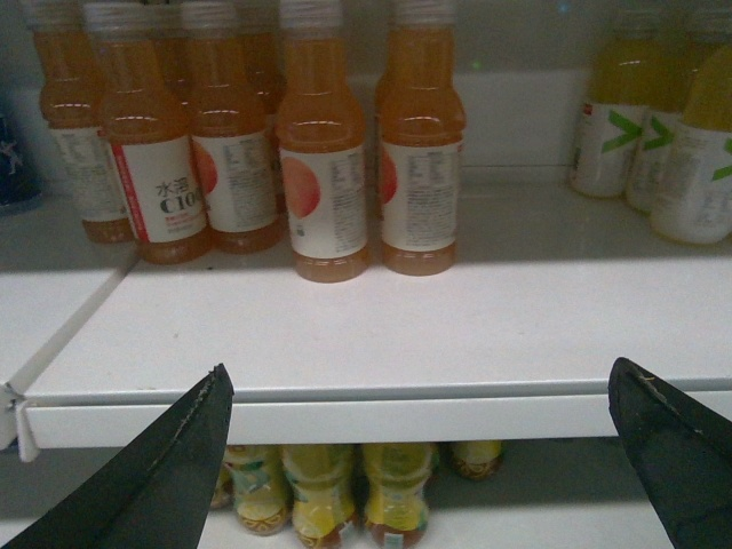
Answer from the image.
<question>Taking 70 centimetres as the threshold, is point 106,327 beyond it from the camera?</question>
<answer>No.</answer>
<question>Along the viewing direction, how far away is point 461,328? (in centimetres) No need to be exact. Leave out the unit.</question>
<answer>32</answer>
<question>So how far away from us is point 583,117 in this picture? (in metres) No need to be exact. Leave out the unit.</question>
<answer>0.50</answer>
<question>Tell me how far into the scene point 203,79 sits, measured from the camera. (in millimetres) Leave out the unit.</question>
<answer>351</answer>
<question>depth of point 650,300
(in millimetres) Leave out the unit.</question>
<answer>349</answer>
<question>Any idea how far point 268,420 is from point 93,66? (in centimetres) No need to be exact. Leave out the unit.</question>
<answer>33</answer>
